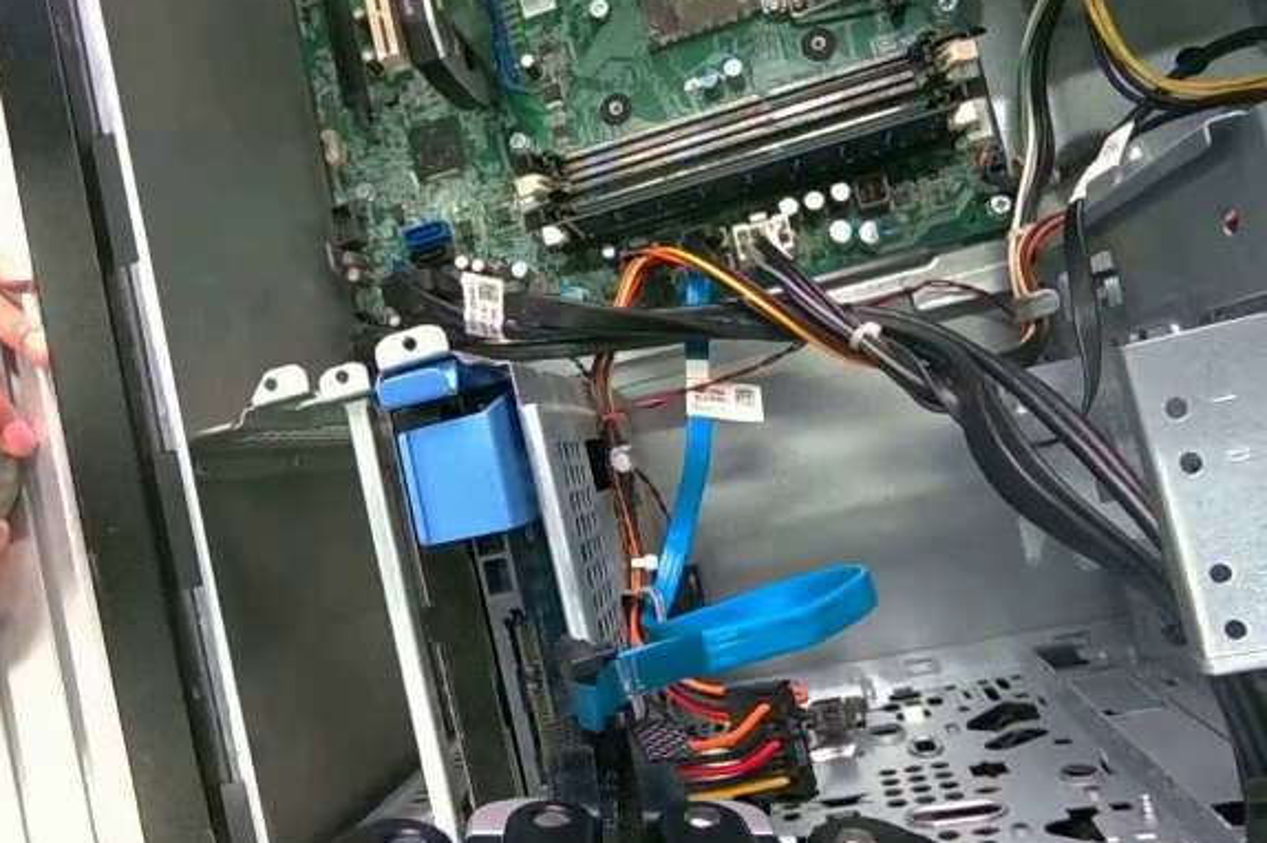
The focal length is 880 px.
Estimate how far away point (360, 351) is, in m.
0.334
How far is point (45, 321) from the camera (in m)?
0.201
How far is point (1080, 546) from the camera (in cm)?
19.3
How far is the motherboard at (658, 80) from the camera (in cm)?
32.8
